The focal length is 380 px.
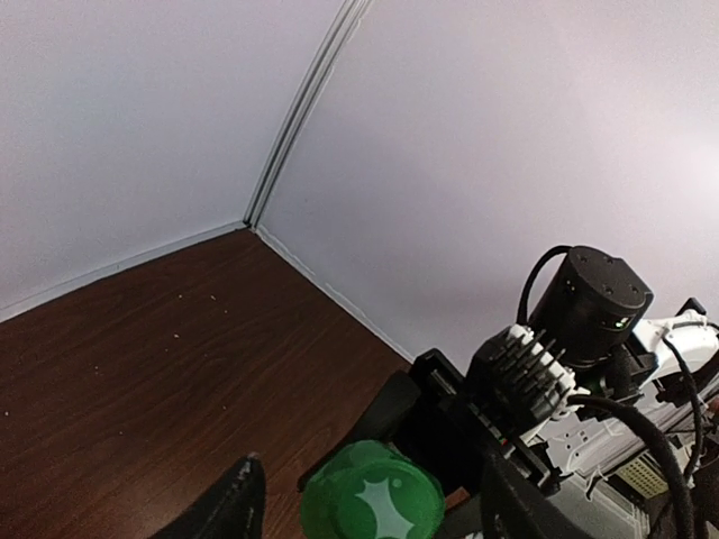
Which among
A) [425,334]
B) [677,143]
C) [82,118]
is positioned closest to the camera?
[82,118]

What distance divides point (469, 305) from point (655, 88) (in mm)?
534

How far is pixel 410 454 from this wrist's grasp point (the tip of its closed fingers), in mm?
131

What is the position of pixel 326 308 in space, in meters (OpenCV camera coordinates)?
(-0.085, 0.054, 0.749)

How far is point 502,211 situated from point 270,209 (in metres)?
0.516

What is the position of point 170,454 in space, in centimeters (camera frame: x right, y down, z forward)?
(-24.2, 21.1, 38.4)

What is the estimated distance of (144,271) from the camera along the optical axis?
1.879 ft

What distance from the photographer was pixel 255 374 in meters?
0.545

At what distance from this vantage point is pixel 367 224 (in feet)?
2.475

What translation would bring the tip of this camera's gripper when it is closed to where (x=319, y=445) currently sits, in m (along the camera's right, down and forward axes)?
(-0.072, 0.183, 0.412)

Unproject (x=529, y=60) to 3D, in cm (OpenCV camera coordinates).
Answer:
(27.1, -37.4, 52.6)

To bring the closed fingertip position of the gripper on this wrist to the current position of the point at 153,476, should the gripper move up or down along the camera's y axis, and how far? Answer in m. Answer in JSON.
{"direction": "down", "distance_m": 0.176}

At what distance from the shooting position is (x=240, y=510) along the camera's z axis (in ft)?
0.244

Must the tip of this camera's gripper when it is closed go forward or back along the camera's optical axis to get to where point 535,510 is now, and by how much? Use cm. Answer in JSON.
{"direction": "back", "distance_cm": 3.0}

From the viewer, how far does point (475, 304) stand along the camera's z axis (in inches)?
27.82

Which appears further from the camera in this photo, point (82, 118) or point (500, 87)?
point (500, 87)

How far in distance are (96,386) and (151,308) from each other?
16.8 centimetres

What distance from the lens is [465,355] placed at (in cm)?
75.0

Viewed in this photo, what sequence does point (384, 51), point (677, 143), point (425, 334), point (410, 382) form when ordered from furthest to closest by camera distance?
point (425, 334), point (384, 51), point (677, 143), point (410, 382)

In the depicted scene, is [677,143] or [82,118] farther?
[677,143]

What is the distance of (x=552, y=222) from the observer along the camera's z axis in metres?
0.600

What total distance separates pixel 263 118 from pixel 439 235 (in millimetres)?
409

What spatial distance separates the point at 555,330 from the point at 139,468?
1.470ft

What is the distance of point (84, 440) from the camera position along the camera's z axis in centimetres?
33.2

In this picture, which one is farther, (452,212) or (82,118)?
(452,212)

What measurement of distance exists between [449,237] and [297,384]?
1.239 ft

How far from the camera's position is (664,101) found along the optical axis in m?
0.445
